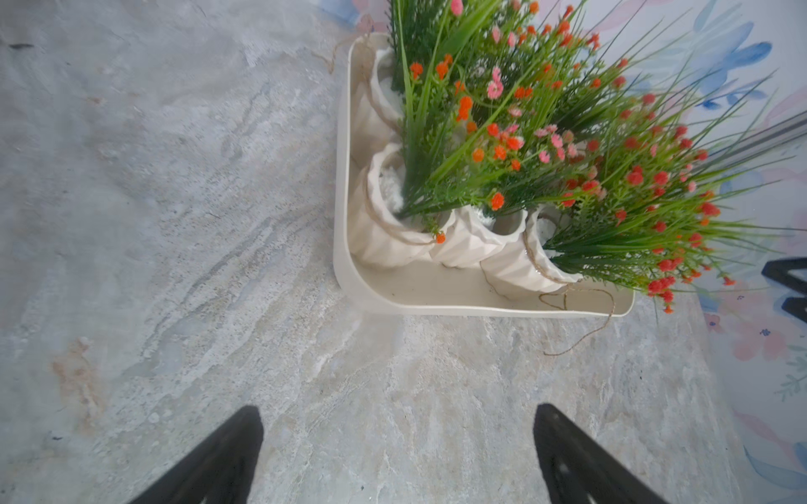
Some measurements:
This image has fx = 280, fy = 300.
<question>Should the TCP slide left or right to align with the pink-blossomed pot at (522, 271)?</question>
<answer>Looks like right.</answer>
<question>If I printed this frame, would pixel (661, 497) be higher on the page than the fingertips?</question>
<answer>No.</answer>
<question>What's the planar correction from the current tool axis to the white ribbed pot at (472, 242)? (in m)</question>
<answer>Shift 0.071 meters to the right and 0.023 meters down.</answer>
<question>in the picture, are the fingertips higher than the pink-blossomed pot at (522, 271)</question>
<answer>No.</answer>
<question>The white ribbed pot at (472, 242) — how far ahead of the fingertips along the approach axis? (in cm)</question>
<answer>Something like 18.4 centimeters.</answer>
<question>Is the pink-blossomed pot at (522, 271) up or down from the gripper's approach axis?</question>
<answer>Move down.</answer>
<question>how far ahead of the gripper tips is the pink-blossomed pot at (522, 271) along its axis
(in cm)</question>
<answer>I'd say 20.8 centimeters.</answer>
